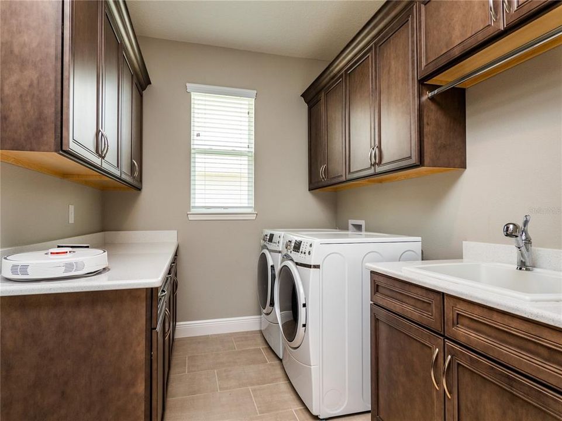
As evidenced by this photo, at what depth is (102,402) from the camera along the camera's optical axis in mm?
1232

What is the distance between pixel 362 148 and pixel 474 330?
155 centimetres

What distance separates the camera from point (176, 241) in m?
3.04

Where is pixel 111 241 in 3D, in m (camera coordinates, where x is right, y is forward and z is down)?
(-1.59, 2.89, 0.29)

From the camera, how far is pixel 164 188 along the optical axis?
9.98 ft

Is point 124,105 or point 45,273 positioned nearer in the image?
point 45,273

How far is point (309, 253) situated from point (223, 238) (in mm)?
1523

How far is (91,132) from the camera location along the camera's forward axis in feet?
4.71

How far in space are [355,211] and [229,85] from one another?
6.09 ft

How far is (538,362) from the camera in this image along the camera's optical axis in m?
0.88

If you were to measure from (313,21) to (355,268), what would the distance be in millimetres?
2218

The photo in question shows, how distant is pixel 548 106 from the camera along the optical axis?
1428 mm

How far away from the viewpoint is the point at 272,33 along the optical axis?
9.63ft

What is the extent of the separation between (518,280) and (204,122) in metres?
2.86

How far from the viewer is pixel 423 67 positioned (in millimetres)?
1723

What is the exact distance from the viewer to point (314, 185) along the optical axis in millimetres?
3260

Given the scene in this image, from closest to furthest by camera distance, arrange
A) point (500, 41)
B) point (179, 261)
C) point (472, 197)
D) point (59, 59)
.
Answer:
point (59, 59) → point (500, 41) → point (472, 197) → point (179, 261)

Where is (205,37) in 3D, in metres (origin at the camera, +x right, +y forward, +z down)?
(-0.74, 3.01, -1.69)

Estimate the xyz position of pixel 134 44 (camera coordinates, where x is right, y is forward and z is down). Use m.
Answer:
(-1.05, 2.21, -1.19)

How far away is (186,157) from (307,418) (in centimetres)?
245

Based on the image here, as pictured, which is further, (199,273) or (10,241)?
(199,273)

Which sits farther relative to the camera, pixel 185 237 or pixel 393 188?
pixel 185 237

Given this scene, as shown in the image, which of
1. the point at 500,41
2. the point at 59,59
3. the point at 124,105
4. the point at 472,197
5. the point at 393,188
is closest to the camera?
the point at 59,59
